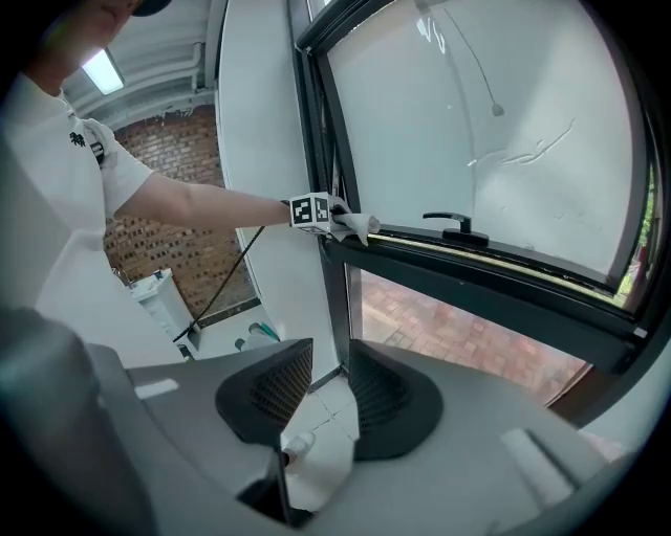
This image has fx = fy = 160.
nearer the camera? pixel column 365, row 168 or pixel column 425, row 131
Pixel column 425, row 131.
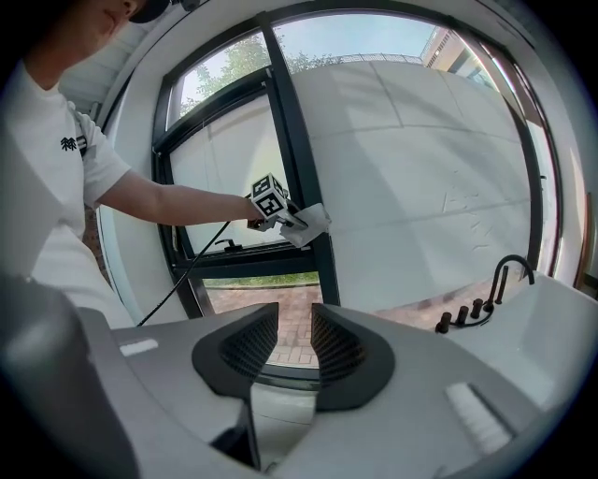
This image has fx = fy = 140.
nearer the camera? pixel column 405, row 217 or pixel column 279, row 361
Pixel column 405, row 217.
